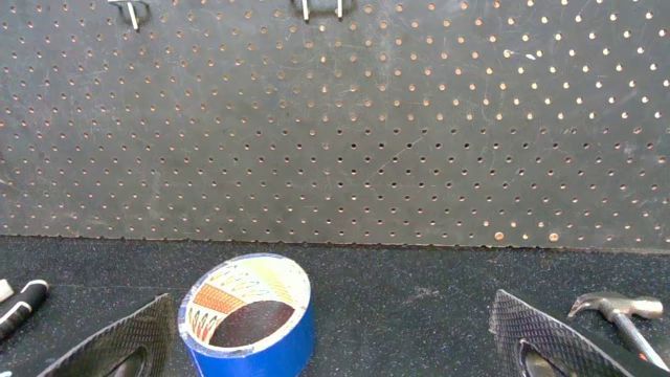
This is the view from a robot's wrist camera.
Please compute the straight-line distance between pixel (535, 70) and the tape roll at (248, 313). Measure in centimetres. 31.5 cm
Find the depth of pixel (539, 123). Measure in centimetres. 29.7 cm
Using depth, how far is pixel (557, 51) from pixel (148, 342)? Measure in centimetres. 33.5 cm
